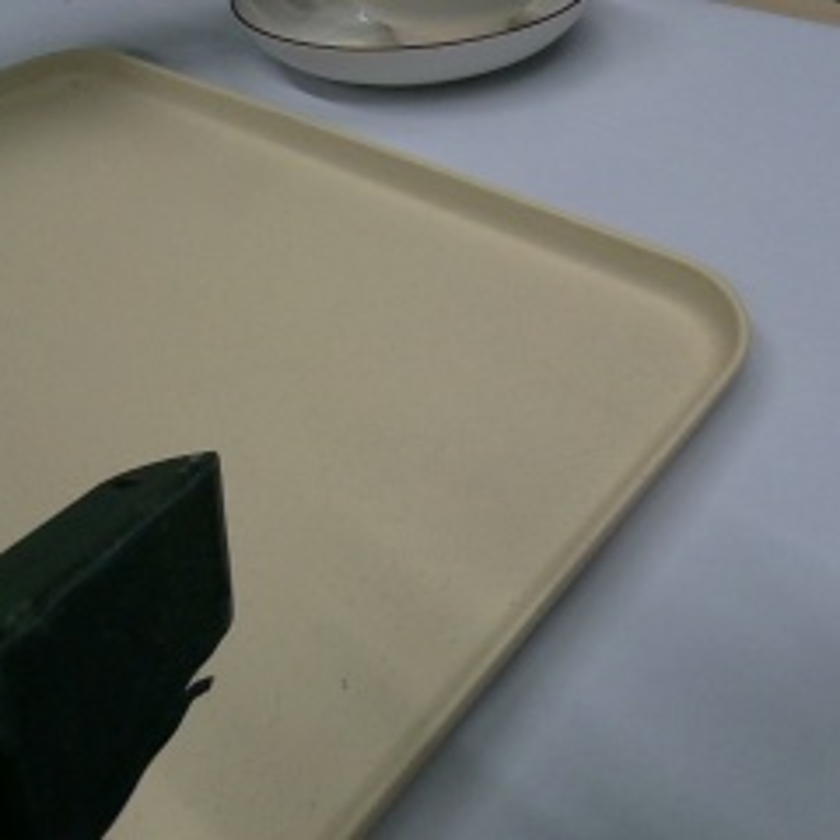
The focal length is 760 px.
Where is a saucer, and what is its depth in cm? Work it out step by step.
Location: (302, 43)
Endpoints: (260, 43), (547, 43)
Size in the image = 547 - 260 = 287 px
Real size ~ 13.0 cm
Depth = focal length * real size / size in the image = 760 * 13.0 / 287 = 34.4 cm
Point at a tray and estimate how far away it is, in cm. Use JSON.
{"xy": [117, 274], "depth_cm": 26.4}
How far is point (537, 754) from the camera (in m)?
0.15
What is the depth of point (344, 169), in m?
0.30
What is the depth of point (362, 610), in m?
0.17
